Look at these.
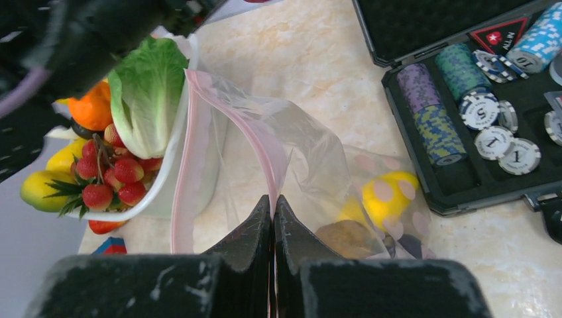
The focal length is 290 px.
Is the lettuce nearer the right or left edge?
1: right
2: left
2
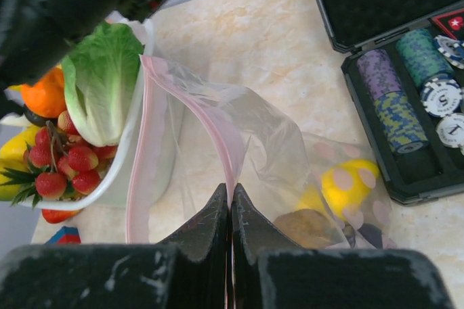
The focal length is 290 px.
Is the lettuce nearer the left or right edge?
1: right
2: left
2
